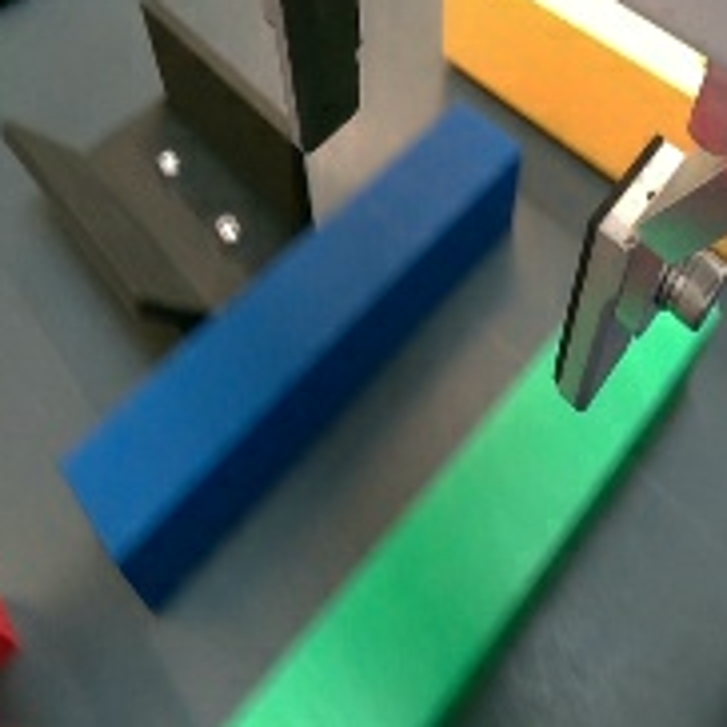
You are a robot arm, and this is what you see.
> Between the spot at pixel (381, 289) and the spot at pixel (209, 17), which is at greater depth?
the spot at pixel (209, 17)
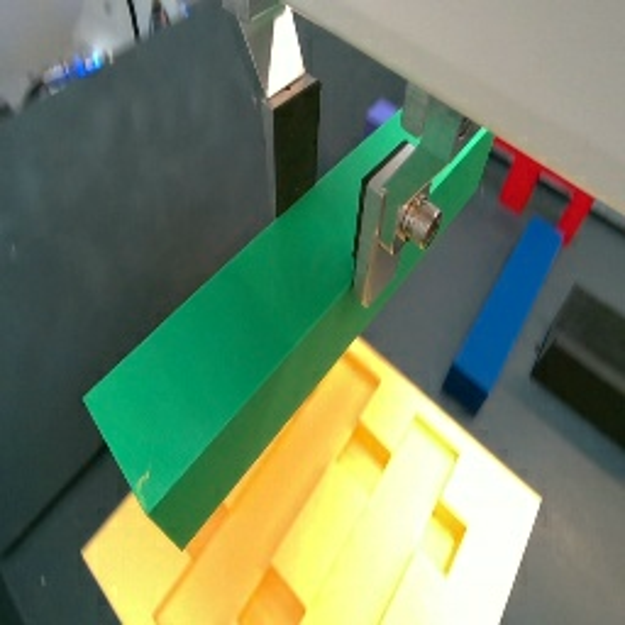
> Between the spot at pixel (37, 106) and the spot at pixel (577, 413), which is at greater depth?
the spot at pixel (577, 413)
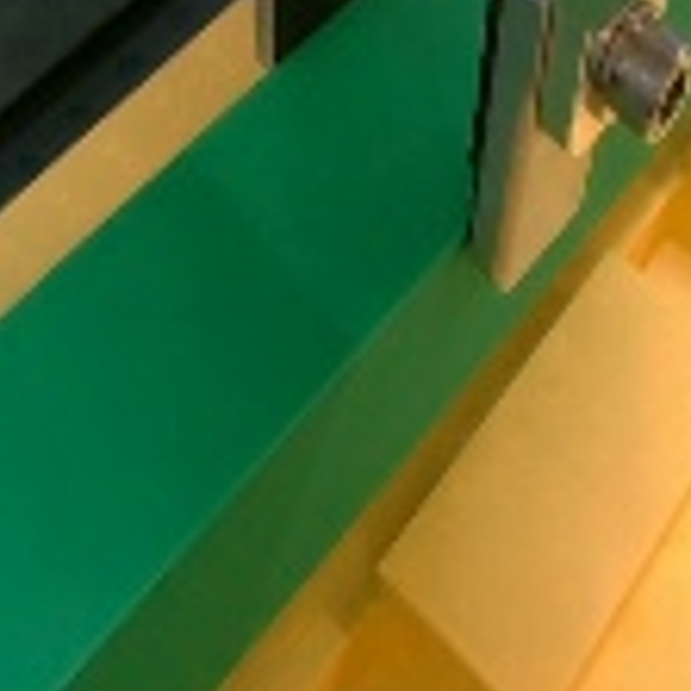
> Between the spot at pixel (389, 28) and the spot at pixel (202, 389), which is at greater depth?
the spot at pixel (389, 28)
